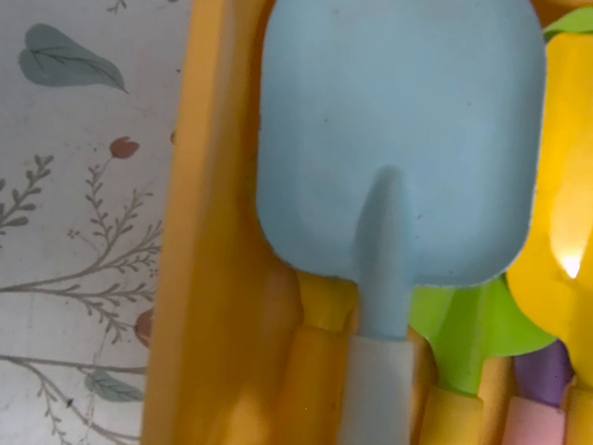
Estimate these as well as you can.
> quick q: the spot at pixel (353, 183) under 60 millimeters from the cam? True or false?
False
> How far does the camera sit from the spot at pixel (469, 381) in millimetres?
123
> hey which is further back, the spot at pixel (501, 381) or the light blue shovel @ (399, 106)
spot at pixel (501, 381)
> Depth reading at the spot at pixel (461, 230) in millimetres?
108
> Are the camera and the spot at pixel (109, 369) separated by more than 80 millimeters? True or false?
True
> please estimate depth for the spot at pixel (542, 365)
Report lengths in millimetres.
128
